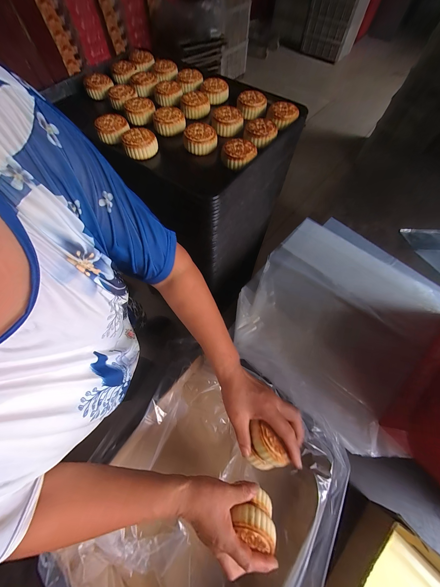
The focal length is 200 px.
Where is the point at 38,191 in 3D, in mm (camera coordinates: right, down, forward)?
(-155, -87, 173)

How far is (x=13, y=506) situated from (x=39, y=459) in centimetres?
5.0

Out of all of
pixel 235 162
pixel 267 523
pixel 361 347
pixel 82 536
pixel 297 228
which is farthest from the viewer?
pixel 297 228

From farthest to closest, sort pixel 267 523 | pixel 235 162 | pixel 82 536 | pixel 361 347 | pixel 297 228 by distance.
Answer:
1. pixel 297 228
2. pixel 361 347
3. pixel 235 162
4. pixel 267 523
5. pixel 82 536

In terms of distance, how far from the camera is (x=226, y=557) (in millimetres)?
293

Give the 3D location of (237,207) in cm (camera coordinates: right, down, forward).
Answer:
(4.0, -19.5, 45.8)

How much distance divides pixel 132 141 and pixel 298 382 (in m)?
0.680

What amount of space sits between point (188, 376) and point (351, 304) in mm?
502

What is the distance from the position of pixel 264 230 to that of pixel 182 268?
536mm

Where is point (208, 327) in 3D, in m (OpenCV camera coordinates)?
(-0.018, 0.055, 0.327)

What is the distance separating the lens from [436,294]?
630 millimetres

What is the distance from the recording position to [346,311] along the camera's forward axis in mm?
586

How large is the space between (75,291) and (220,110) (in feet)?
1.741

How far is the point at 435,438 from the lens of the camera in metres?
0.380

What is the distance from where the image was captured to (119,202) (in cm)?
23.4

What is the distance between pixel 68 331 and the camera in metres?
0.230

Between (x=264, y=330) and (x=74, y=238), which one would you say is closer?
(x=74, y=238)

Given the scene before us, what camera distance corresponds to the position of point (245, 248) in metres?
0.695

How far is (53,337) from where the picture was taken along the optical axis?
21.5 centimetres

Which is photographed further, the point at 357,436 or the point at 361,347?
the point at 361,347

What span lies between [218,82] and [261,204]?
0.358 meters

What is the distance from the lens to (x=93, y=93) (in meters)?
0.568

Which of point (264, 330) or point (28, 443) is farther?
point (264, 330)
